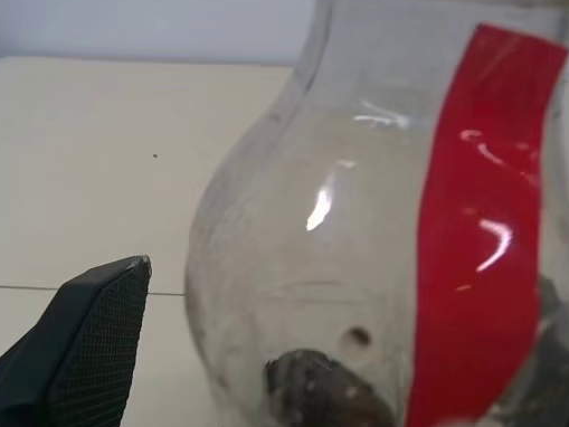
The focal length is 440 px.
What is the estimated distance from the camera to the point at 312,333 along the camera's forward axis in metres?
0.127

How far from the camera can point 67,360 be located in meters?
0.060

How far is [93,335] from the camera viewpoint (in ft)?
0.221

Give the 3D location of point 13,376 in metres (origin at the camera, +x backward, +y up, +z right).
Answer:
(-0.057, -0.022, -0.037)

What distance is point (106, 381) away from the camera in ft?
0.234

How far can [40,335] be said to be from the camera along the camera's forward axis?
0.064m

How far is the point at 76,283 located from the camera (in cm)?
7.4

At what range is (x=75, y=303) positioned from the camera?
69 millimetres

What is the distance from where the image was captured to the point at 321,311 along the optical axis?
0.460ft

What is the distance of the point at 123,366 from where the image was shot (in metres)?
0.080
